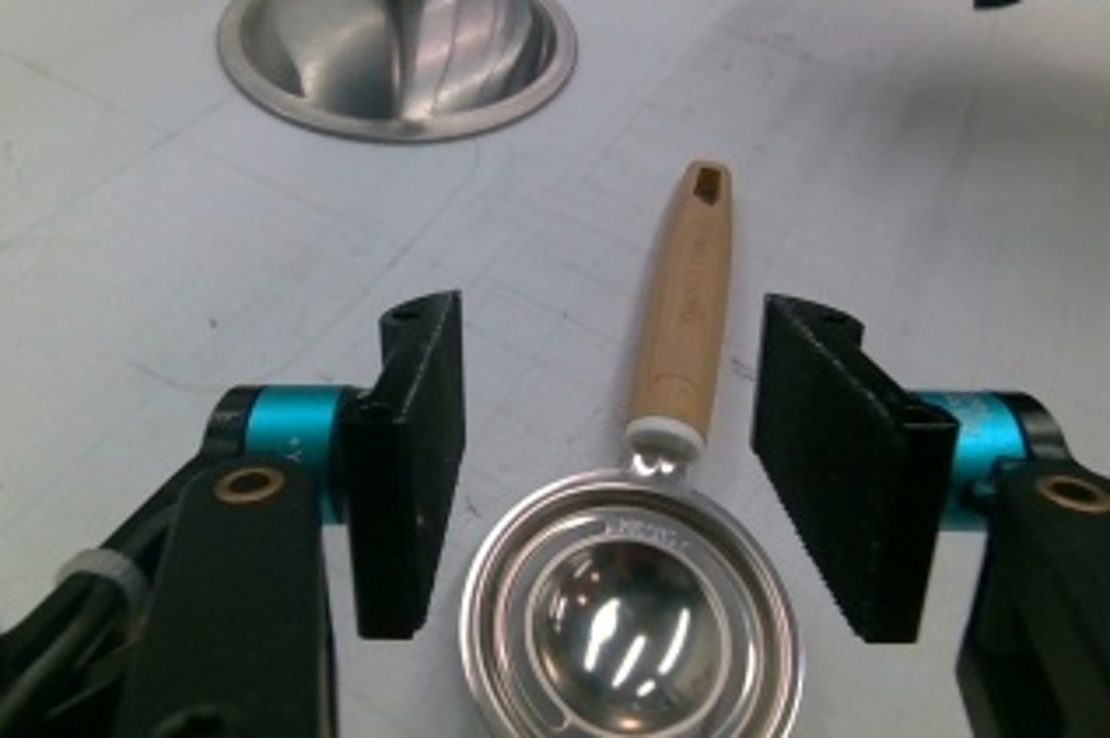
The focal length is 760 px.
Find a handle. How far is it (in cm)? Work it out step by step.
Location: (677, 375)
Edge pixels: (648, 304), (724, 315)
Span in the image = sqrt((724 - 648)^2 + (315 - 304)^2) = 77 px
Physical span: about 2.2 cm
Depth = focal length * physical span / span in the image = 760 * 2.2 / 77 = 21.7 cm
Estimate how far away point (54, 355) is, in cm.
20.7
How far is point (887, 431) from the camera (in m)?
0.07
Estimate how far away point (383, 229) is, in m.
0.25
